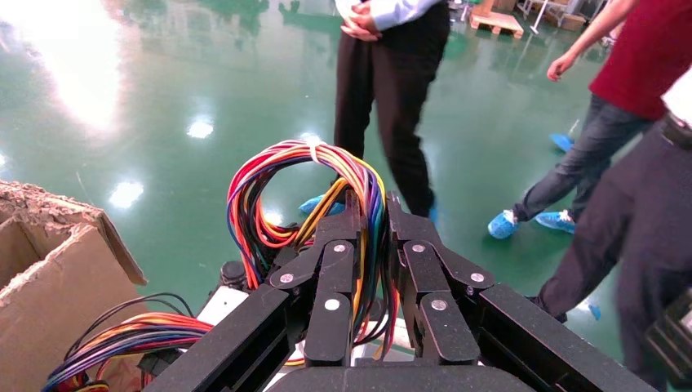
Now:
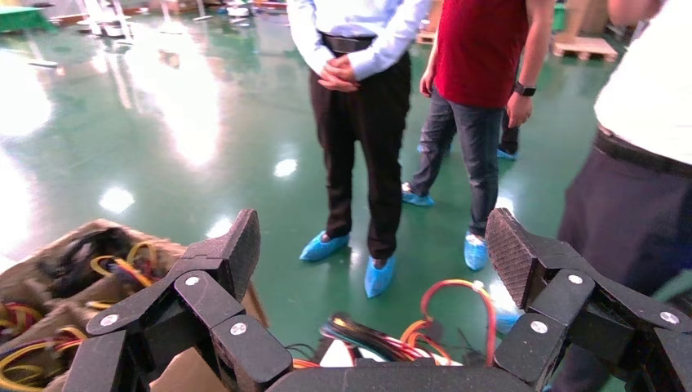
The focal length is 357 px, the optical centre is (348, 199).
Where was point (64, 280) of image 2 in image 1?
out of view
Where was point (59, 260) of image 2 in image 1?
out of view
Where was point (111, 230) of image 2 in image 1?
out of view
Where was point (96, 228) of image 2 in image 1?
out of view
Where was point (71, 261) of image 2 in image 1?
out of view
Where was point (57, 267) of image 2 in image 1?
out of view
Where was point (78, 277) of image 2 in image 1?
out of view
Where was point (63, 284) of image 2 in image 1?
out of view
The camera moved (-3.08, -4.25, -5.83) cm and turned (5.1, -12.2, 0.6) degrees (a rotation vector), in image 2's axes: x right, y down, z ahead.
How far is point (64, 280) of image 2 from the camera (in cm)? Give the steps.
Same point in image 1: out of view, so can't triangulate
Depth: about 41.2 cm
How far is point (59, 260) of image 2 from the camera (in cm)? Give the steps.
Same point in image 1: out of view, so can't triangulate
Depth: about 43.2 cm
